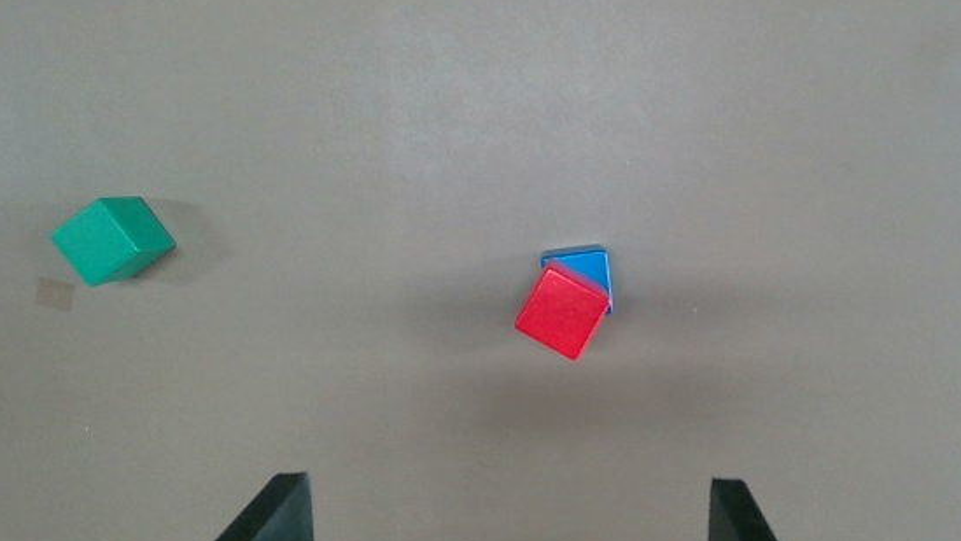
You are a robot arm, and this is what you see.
- How far ahead, along the approach direction, is the blue cube @ (585, 265) from the gripper fingers? Answer in inches.
= 13.6
- need to line up on the blue cube @ (585, 265), how much each way
Answer in inches.
= right 1.3, up 0.2
- How far forward of the tool tip is the red block @ (564, 314), along the tool axis? Answer in inches.
= 11.7
- sideways offset the red block @ (564, 314) vs gripper
Answer in inches.
= right 0.6
